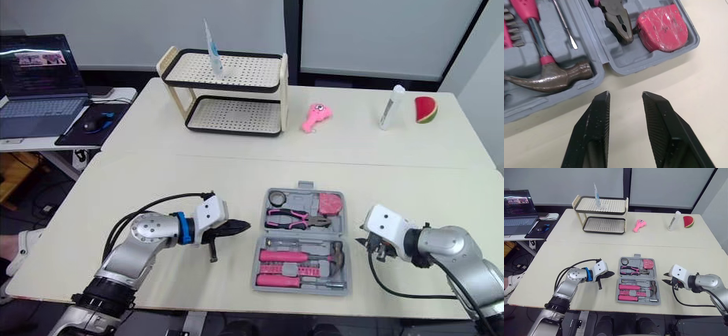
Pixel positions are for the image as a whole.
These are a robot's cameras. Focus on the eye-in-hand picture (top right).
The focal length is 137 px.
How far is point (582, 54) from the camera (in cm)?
13.9
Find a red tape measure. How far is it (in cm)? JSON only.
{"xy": [661, 28], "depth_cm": 15.8}
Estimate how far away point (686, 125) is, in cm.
6.4
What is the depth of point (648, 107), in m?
0.089
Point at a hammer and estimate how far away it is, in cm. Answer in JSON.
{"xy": [549, 78], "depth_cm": 12.3}
